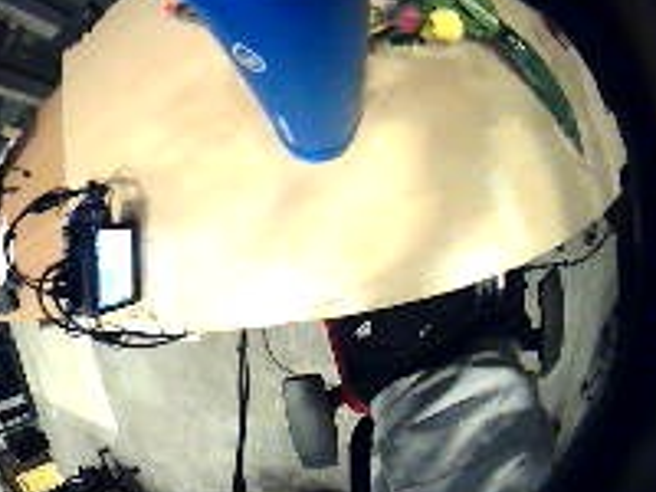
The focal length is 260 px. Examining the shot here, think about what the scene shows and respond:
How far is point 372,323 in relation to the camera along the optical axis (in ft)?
1.748

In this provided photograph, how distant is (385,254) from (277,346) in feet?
3.184

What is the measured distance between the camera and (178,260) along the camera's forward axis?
33.1 centimetres

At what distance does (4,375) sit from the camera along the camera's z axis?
1092 mm

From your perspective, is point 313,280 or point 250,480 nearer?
point 313,280

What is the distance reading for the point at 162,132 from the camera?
327 mm

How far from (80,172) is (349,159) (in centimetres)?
51.8

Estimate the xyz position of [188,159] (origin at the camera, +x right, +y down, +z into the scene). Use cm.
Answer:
(-19.4, -13.3, 32.5)

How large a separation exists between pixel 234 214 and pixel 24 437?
4.344 metres

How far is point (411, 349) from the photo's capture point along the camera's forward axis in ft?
1.719

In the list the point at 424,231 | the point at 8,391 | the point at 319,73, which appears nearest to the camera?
the point at 319,73

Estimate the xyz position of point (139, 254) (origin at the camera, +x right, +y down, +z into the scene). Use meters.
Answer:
(-0.297, 0.013, 0.334)

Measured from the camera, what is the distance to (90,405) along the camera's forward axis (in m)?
1.245

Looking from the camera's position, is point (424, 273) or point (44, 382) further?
point (44, 382)

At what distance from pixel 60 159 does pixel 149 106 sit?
0.481 meters

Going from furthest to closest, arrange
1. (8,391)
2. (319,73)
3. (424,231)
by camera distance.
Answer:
(8,391)
(424,231)
(319,73)

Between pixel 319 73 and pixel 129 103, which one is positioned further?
pixel 129 103

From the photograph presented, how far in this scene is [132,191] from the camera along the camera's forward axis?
33.2cm

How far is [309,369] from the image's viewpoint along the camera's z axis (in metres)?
1.128

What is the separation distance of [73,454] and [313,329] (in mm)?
3302

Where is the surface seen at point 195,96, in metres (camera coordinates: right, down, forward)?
(-0.182, -0.237, 0.322)

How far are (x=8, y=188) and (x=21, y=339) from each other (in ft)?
8.636

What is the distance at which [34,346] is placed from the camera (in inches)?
51.20
